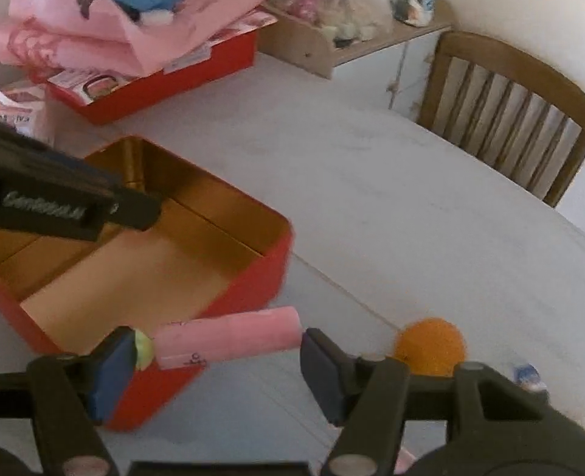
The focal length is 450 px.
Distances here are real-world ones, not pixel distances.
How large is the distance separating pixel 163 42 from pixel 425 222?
0.31 metres

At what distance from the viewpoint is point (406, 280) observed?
15.40 inches

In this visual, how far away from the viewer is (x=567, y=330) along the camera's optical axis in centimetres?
37.7

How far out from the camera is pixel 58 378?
7.8 cm

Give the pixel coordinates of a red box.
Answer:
[158, 84]

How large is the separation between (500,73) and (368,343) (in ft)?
2.95

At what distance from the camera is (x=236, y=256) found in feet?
1.22

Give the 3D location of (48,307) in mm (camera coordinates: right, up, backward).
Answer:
(-186, -55, -308)

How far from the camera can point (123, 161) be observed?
1.259 feet

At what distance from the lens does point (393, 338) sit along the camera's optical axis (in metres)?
0.35

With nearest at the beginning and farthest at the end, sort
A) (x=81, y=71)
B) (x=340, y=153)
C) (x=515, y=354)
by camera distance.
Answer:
(x=515, y=354) → (x=81, y=71) → (x=340, y=153)

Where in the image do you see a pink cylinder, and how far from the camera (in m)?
(231,338), 0.138 m

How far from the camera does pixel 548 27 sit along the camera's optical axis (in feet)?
2.89

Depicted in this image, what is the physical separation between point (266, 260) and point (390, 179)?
0.808 ft

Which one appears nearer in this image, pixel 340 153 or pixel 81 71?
pixel 81 71

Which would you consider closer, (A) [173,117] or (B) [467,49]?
(A) [173,117]

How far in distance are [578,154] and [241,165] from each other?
0.85 metres

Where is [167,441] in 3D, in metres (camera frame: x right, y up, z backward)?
(-0.076, -0.130, -0.259)

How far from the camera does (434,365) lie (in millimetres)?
282
